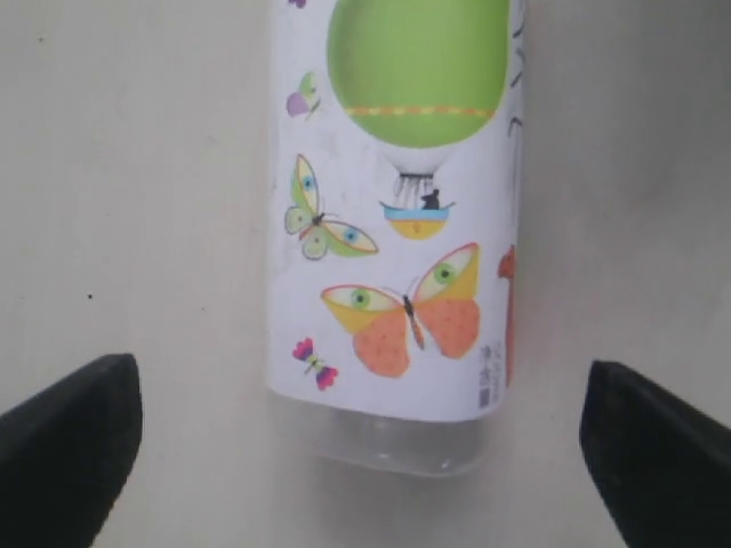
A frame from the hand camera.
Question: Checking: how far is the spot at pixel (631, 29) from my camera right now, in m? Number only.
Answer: 0.160

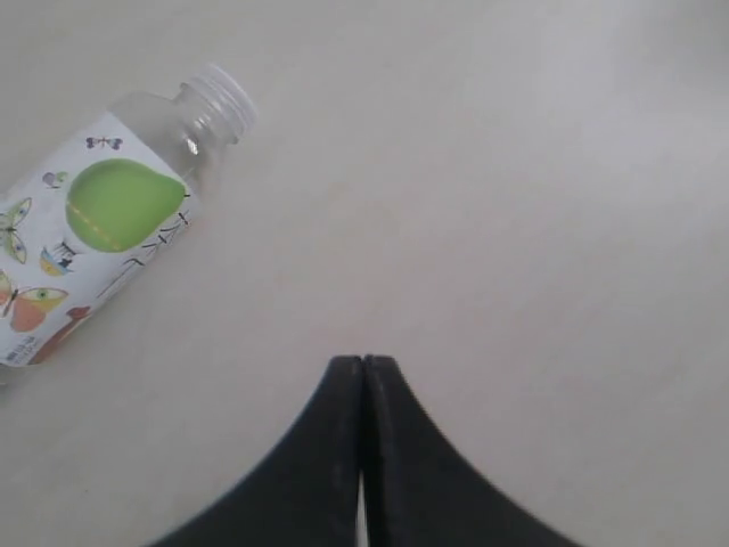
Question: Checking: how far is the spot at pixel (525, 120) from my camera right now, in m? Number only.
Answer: 0.362

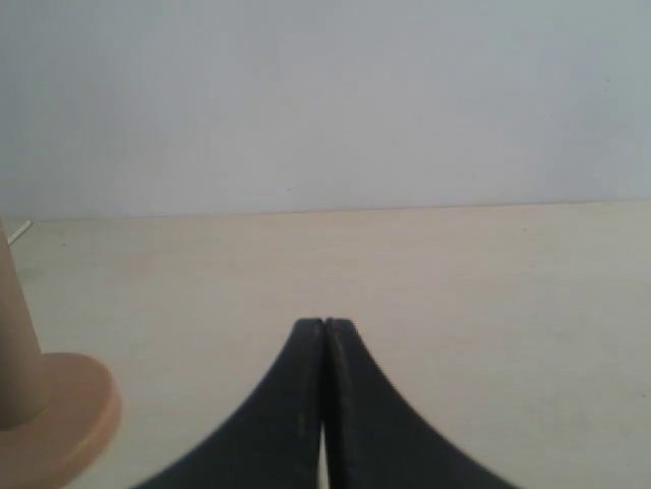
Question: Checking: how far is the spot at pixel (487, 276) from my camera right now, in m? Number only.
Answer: 0.541

